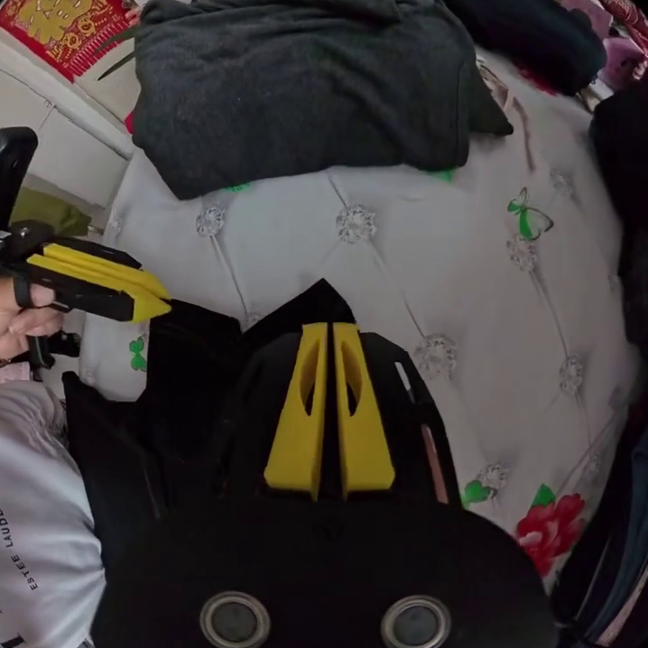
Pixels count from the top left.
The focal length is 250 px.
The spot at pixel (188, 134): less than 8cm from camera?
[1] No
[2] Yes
[1] No
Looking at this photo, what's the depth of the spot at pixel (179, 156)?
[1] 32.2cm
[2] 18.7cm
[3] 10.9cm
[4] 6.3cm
[2] 18.7cm
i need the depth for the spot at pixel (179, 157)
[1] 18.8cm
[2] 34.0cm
[1] 18.8cm
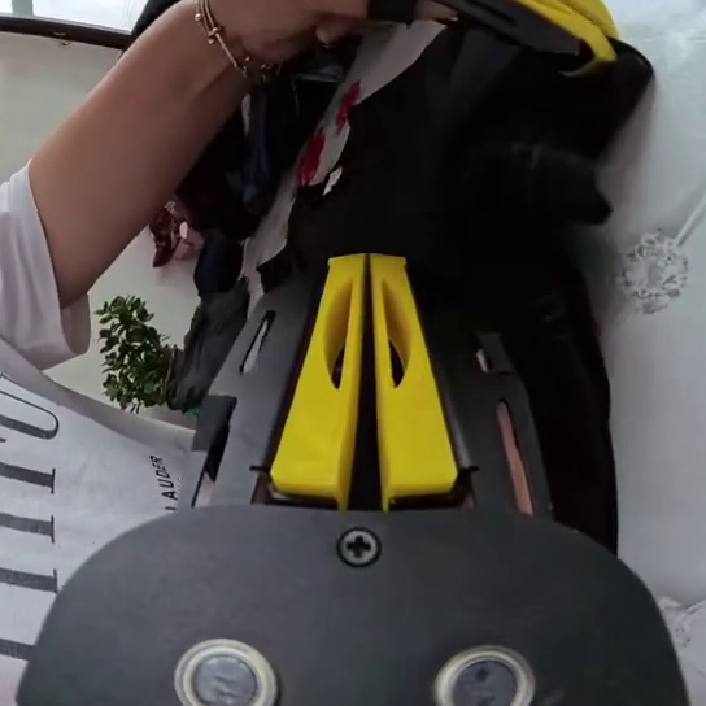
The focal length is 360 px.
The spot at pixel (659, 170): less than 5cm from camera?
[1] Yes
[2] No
[2] No
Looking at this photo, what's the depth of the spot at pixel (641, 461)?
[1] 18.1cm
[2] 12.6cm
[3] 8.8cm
[2] 12.6cm
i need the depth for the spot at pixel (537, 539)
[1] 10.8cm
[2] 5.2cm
[2] 5.2cm
